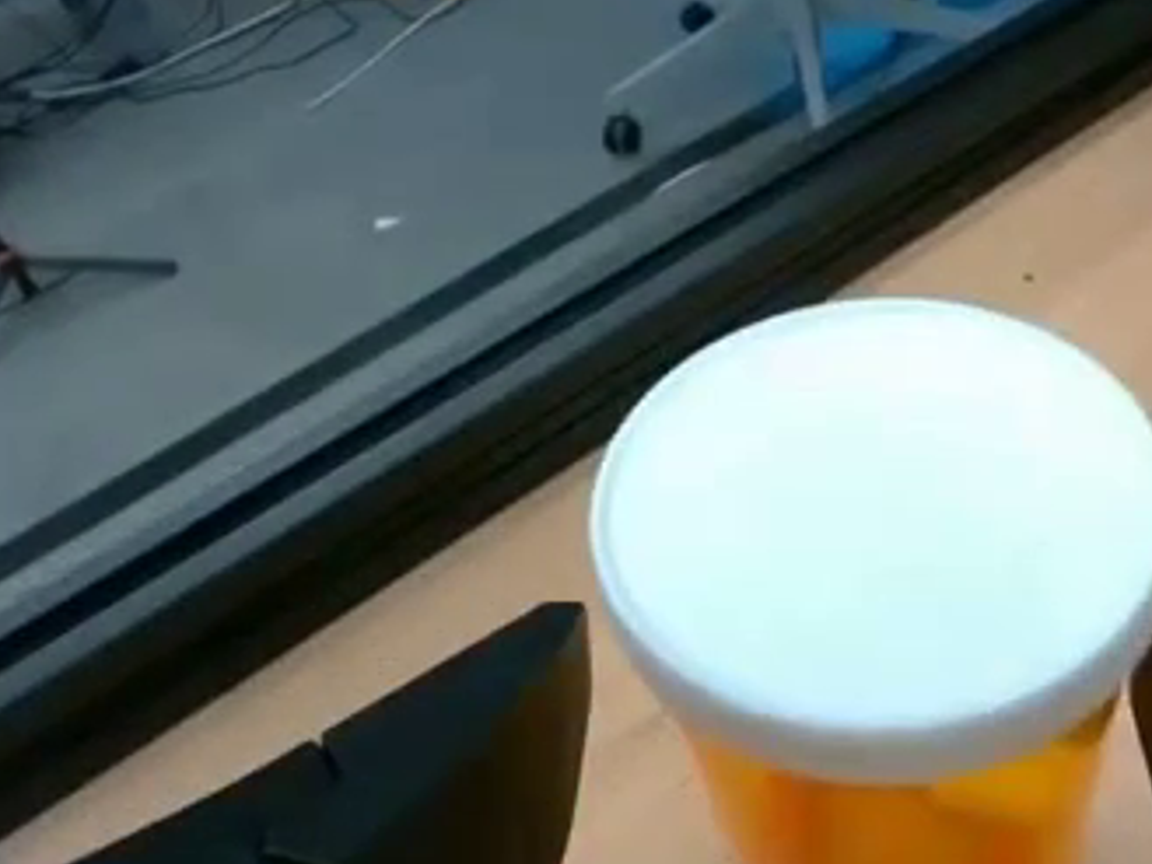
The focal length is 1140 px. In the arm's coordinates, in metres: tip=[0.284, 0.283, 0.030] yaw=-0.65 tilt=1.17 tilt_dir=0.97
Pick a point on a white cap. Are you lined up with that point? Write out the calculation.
White cap: at (880, 505)
Where the gripper would land, going straight down: (830, 656)
Gap right in the picture ≈ 0.005 m
Gap up in the picture ≈ -0.007 m (measured in the arm's xy plane; from this camera angle, the point appears above the landing spot)
Picture right, in the arm's axes = (cos(yaw), sin(yaw)) = (cos(-0.65), sin(-0.65)) = (0.796, -0.605)
Picture up, in the arm's axes = (-sin(yaw), cos(yaw)) = (0.605, 0.796)
Move = gap right * picture right + gap up * picture up = 0.005 * (0.796, -0.605) + (-0.007) * (0.605, 0.796) = (0.000, -0.009) m
New position = tip + move = (0.284, 0.283) + (0.000, -0.009) = (0.284, 0.274) m
Length of the move = sqrt(0.000^2 + (-0.009)^2) = 0.009 m
Lined up (within 0.02 m)? 0.009 < 0.02, so yes
